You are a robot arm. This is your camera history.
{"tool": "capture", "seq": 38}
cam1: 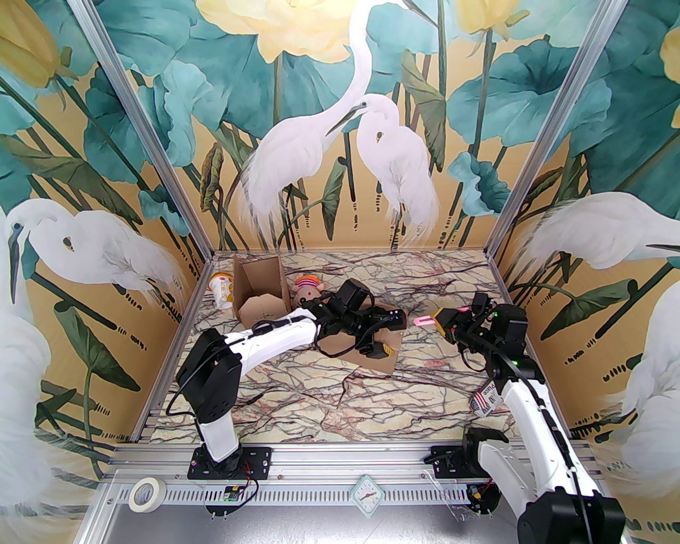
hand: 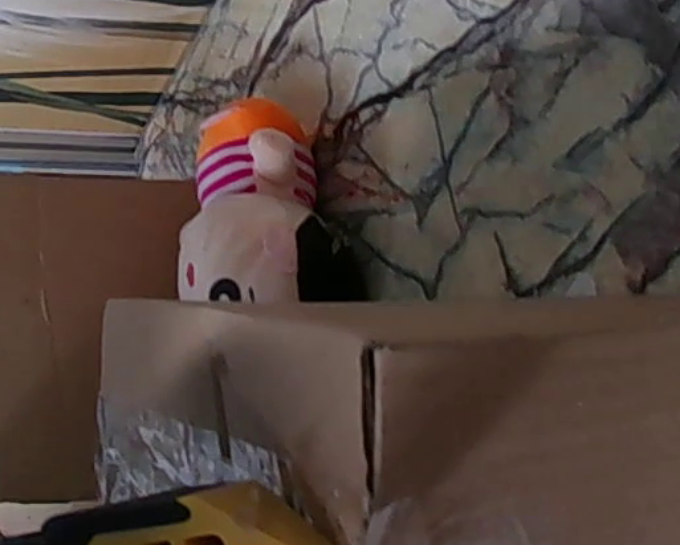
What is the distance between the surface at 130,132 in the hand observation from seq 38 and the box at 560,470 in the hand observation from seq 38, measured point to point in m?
0.866
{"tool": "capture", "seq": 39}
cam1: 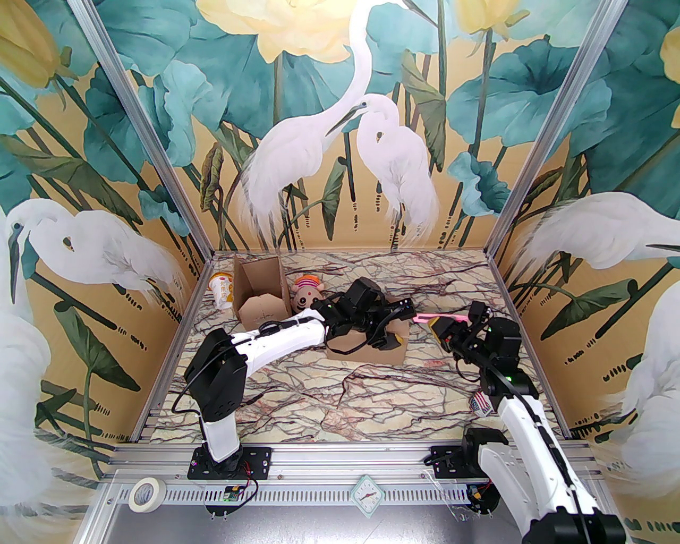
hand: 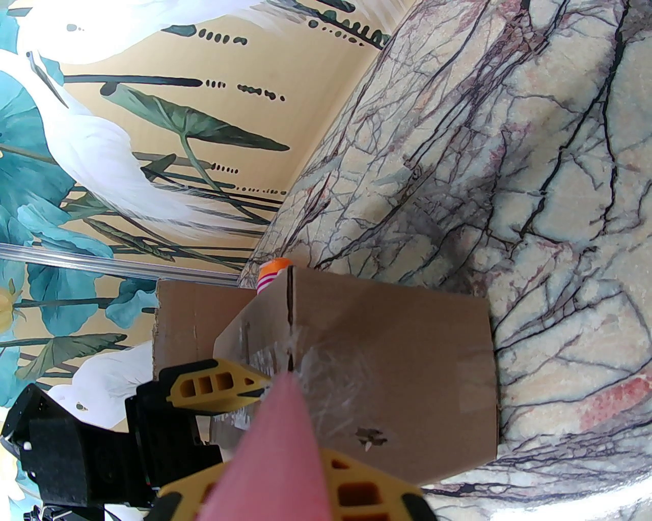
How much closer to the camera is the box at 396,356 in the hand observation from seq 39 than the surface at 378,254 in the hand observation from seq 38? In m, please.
0.312
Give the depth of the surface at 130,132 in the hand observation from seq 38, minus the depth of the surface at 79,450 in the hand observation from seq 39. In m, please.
0.887
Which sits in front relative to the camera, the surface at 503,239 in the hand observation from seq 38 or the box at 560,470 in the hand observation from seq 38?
box at 560,470 in the hand observation from seq 38
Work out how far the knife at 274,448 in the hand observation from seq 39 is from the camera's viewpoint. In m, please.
0.077
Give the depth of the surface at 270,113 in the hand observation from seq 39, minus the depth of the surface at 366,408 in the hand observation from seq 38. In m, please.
0.360
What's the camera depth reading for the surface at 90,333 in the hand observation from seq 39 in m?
0.795
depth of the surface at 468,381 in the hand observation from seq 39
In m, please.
0.201
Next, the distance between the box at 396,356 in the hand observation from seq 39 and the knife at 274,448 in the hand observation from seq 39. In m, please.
0.127
